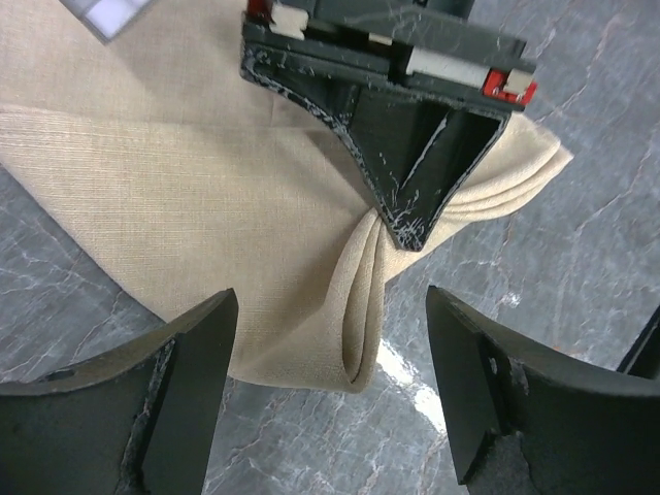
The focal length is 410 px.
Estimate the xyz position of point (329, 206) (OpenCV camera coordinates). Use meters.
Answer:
(-0.003, -0.022, 0.208)

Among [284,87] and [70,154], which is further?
[70,154]

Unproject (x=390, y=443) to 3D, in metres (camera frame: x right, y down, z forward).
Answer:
(0.027, 0.095, 0.197)

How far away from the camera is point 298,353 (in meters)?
0.166

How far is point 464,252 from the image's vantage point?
22.9 cm

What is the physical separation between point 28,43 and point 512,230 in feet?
0.874

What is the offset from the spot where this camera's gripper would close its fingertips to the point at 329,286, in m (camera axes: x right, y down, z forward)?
(-0.001, -0.002, 0.035)

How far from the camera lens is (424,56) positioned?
126 mm

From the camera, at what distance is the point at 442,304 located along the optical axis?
0.423 feet

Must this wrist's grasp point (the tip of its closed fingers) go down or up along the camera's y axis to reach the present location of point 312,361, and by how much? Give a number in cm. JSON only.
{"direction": "down", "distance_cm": 2.6}

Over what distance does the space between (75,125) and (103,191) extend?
0.110 feet

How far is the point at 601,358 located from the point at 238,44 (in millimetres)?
276

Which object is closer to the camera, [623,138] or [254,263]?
[254,263]

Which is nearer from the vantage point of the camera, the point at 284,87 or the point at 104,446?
the point at 104,446

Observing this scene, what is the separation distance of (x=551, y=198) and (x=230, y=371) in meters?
0.215

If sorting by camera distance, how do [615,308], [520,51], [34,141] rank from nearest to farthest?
[520,51], [34,141], [615,308]

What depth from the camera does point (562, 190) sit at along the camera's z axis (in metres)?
0.257

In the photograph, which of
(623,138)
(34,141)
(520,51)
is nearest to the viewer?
(520,51)

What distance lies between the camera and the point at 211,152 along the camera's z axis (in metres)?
0.200

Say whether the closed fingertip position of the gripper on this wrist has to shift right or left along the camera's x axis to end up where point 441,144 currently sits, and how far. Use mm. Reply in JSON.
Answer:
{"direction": "right", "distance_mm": 46}

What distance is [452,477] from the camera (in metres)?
0.202

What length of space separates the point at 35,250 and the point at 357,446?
0.555 ft

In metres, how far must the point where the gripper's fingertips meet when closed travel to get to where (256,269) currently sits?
0.059

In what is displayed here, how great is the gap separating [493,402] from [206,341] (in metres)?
0.077

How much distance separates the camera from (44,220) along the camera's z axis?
0.175m

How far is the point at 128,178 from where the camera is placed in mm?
186

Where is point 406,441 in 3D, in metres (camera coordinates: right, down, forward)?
(0.035, 0.096, 0.199)
